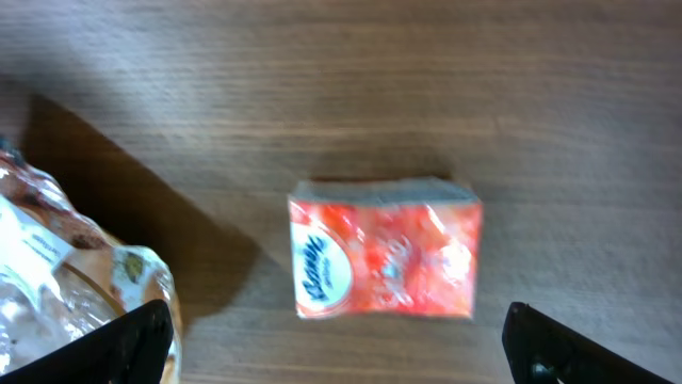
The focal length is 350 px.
will need to grip the small packet @ column 385, row 234, how wide is it -> roughly 0.068 meters
Looking at the picture, what's the actual width of the white label @ column 323, row 272? -> roughly 0.023 meters
